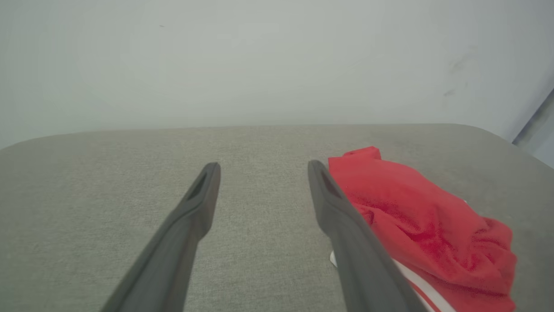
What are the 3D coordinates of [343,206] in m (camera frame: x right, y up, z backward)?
(0.023, -0.017, -0.077)

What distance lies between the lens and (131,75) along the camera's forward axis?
1.637 feet

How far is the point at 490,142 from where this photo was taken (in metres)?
0.487

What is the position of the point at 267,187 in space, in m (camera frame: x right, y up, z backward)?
(-0.014, -0.042, -0.299)

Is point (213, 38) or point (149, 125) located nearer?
point (213, 38)

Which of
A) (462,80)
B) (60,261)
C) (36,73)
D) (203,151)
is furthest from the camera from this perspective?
(462,80)

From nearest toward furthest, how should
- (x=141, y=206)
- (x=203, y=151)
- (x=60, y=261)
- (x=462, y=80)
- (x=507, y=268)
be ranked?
(x=507, y=268), (x=60, y=261), (x=141, y=206), (x=203, y=151), (x=462, y=80)

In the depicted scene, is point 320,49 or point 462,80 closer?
point 320,49

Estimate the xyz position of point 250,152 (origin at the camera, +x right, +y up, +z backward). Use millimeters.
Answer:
(-44, 6, -364)

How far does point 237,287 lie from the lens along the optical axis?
0.200m

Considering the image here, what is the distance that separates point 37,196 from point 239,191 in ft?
0.836

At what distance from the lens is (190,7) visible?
17.53 inches

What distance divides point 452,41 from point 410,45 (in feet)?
0.450

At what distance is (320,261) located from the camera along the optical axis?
0.225 m

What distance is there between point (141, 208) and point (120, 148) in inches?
6.10

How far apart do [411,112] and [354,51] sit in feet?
1.027

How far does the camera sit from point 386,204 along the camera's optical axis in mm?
219

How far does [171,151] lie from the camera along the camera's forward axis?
353 mm

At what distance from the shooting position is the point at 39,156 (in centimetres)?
32.7

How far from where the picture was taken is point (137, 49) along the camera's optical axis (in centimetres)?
47.1

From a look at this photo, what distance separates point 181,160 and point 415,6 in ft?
2.131

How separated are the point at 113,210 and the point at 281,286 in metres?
0.208

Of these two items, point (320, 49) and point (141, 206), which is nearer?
point (141, 206)
